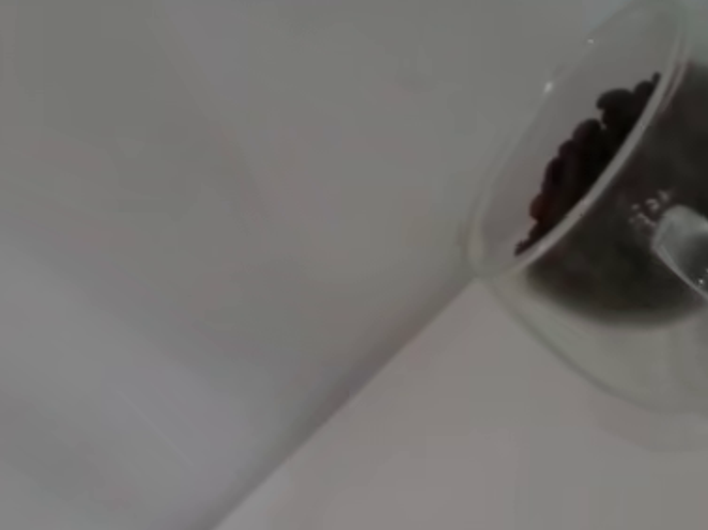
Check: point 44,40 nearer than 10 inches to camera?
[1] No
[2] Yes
[1]
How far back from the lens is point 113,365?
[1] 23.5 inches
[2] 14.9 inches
[1]
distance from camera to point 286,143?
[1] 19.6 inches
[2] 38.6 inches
[1]
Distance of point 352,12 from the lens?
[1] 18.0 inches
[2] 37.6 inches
[1]
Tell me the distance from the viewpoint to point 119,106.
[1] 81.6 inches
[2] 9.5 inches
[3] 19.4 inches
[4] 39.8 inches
[3]
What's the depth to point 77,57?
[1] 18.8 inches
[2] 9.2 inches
[1]
